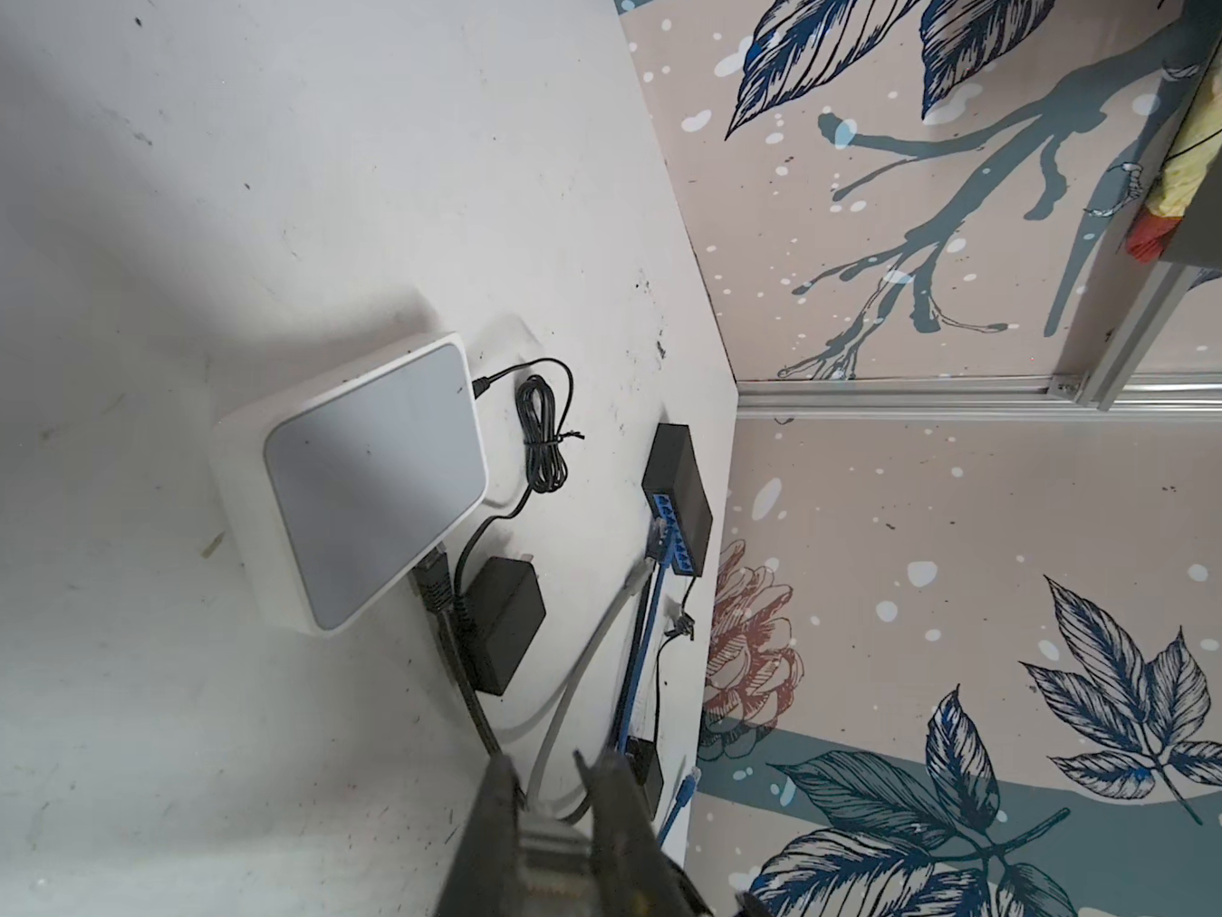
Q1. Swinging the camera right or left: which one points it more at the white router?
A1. Left

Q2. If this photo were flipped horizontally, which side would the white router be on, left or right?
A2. Right

